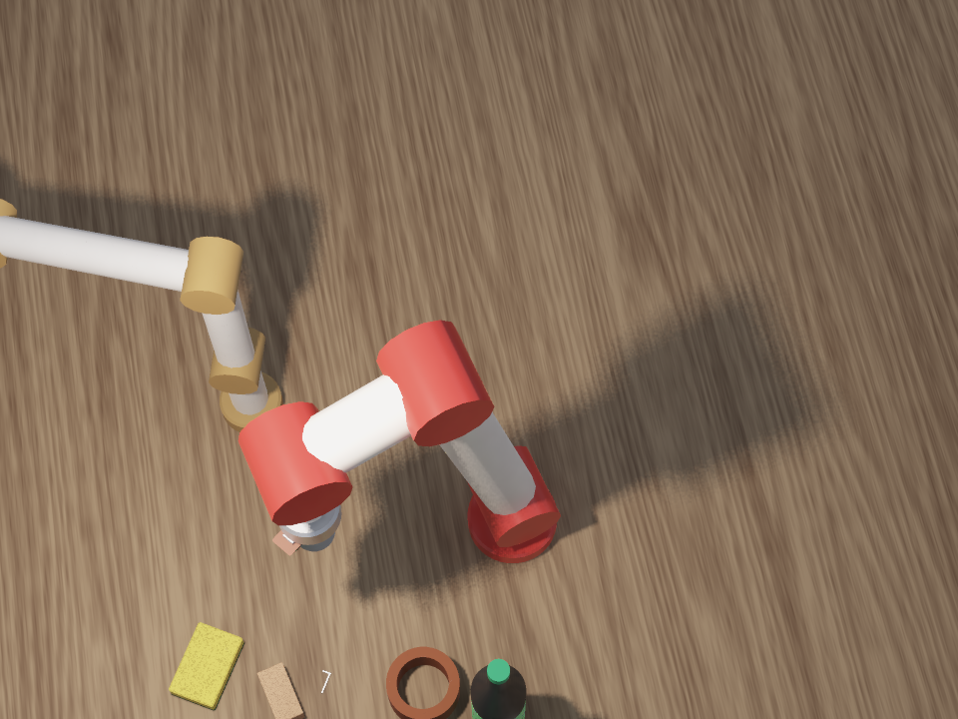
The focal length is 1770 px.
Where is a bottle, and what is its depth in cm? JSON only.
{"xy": [498, 692], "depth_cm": 235.5}
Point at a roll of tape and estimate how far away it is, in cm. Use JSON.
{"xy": [415, 660], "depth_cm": 258.4}
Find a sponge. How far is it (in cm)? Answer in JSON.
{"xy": [207, 666], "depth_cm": 259.1}
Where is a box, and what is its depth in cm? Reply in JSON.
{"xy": [280, 693], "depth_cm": 257.1}
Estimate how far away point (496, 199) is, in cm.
293.1
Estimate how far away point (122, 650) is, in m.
2.629
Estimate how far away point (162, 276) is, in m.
2.365
